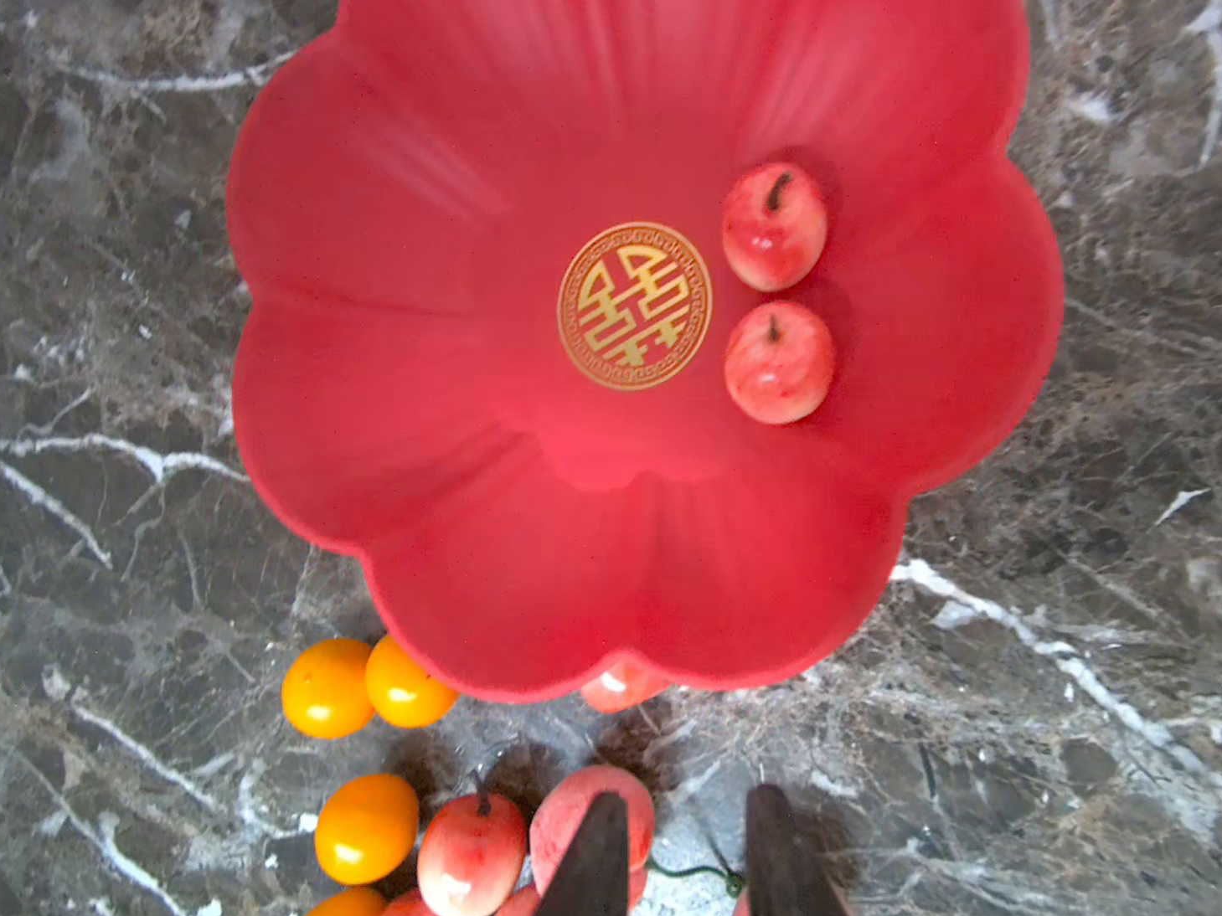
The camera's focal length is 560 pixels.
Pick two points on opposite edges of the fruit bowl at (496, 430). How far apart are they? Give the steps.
True size: about 24.2 cm
Opposite edges: (239, 350), (1054, 350)
Size in the image = 1054 - 239 = 815 px
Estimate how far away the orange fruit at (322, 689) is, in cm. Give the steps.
True size: about 2.9 cm
Opposite edges: (281, 691), (365, 687)
Size in the image = sqrt((365 - 281)^2 + (691 - 687)^2) = 84 px
Distance = focal length * true size / size in the image = 560 * 2.9 / 84 = 19.3 cm
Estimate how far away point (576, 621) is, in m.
0.171
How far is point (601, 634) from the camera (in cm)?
16.5
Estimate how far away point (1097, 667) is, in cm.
18.3
